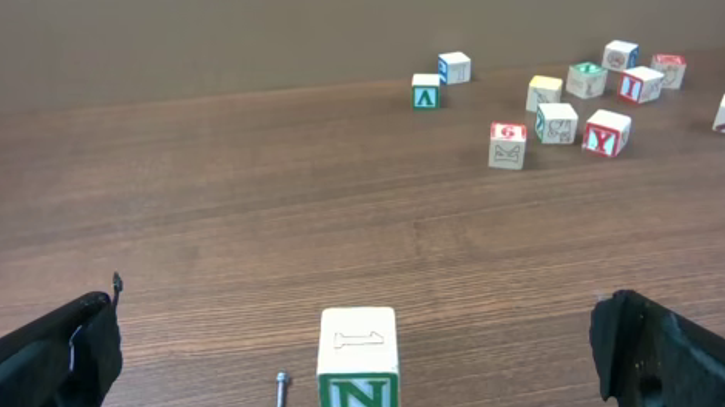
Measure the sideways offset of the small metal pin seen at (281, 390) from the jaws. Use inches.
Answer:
1.8 inches to the left
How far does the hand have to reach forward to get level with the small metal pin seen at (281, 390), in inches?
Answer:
4.4 inches
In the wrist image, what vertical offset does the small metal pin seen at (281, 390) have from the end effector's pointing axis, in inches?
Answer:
6.6 inches down
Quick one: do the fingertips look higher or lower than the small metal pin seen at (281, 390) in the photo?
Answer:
higher
